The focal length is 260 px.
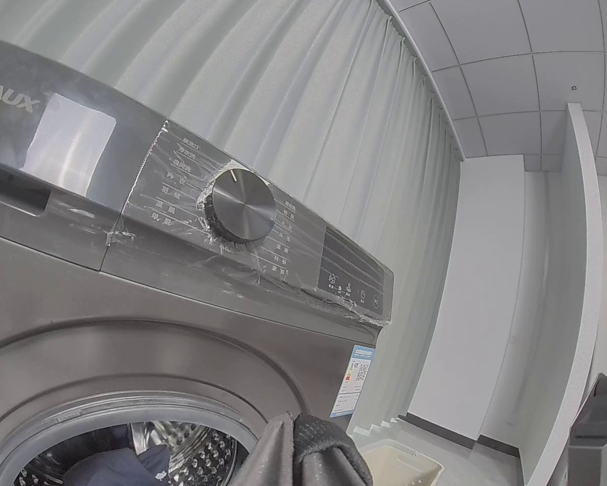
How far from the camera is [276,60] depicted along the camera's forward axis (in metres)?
0.947

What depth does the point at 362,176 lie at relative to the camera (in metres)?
1.248

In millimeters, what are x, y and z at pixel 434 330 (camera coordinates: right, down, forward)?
(1230, 778, 2123)

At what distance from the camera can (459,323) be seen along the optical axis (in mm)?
2011

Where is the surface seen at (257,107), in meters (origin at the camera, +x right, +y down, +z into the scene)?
(-0.164, -0.504, 0.894)

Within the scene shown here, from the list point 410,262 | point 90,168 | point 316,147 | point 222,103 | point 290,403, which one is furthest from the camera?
point 410,262

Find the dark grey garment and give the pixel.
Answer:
[327,435]

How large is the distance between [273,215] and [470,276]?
250.4 centimetres

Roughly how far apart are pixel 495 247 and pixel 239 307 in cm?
265.9

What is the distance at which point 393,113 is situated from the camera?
58.51 inches

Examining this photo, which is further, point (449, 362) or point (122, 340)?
point (449, 362)

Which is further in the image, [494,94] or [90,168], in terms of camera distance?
[494,94]

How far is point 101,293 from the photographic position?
0.135m

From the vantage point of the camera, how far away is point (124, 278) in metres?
0.146

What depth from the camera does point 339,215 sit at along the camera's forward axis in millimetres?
1137

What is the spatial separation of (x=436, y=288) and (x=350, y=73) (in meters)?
1.791

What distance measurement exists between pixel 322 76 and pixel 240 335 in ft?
4.103

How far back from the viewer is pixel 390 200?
1445 mm
